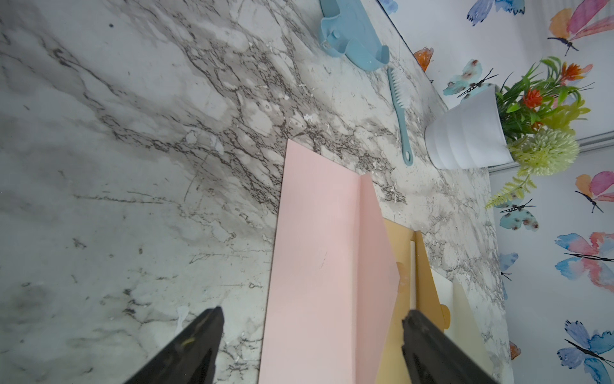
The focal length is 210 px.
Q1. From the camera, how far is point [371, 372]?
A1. roughly 20.1 centimeters

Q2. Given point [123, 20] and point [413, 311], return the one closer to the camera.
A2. point [413, 311]

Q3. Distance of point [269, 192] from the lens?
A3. roughly 18.6 centimeters

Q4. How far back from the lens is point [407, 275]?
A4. roughly 30.4 centimeters

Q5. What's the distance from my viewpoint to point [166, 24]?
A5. roughly 15.5 centimeters

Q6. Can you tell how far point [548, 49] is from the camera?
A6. roughly 45.5 centimeters

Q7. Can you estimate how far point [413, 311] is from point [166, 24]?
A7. roughly 22.8 centimeters

